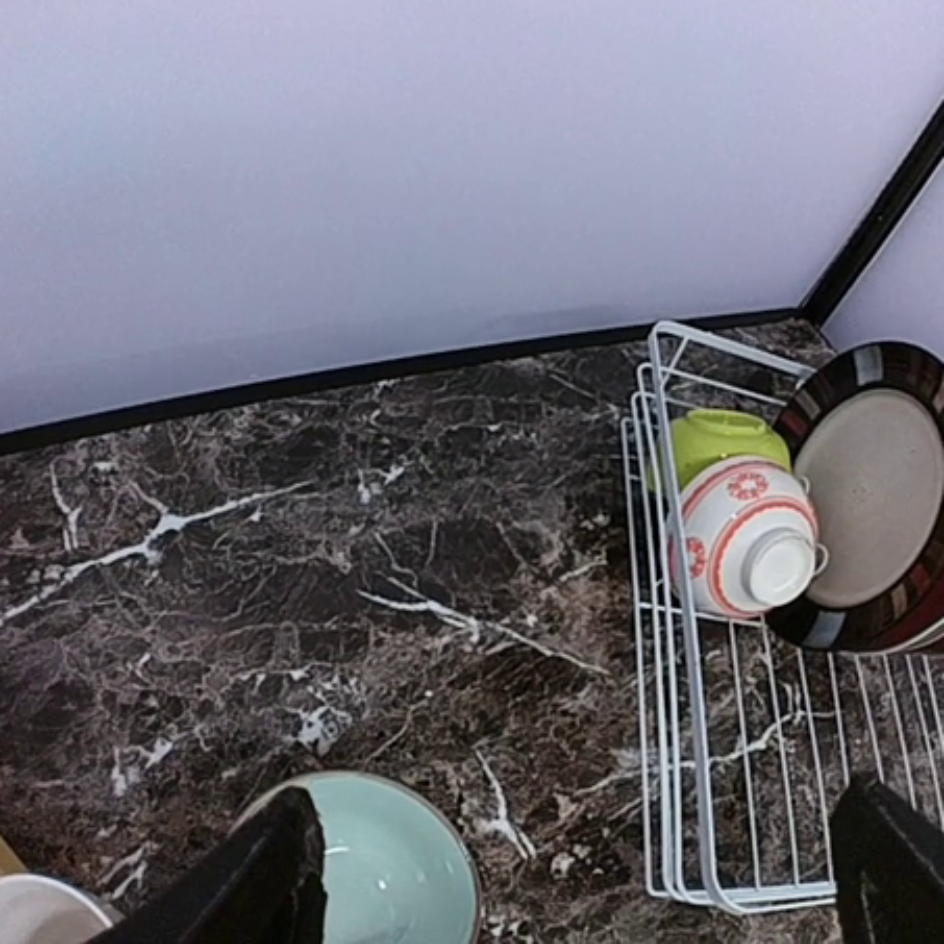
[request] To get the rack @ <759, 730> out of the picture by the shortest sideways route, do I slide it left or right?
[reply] right
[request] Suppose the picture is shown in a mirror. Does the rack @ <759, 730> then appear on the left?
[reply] yes
